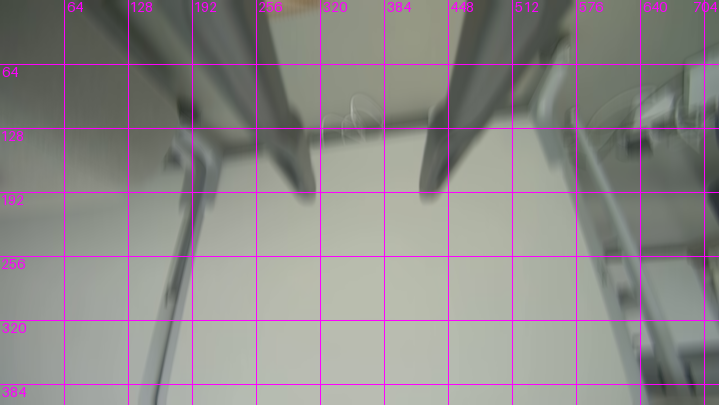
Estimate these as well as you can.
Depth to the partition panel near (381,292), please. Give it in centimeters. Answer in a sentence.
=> The camera is 62.0 cm from the partition panel near (381,292).
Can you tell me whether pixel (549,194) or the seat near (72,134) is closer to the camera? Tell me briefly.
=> Should be the seat near (72,134).
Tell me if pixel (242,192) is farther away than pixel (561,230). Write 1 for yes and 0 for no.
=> 1
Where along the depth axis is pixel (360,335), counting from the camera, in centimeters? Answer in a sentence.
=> It's roughly 59.2 cm from the lens.
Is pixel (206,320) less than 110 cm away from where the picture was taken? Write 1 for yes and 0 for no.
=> 1
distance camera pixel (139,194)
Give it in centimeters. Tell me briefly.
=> Depth: 88.1 cm.
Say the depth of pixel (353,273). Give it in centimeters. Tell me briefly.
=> Maybe 64.9 cm.
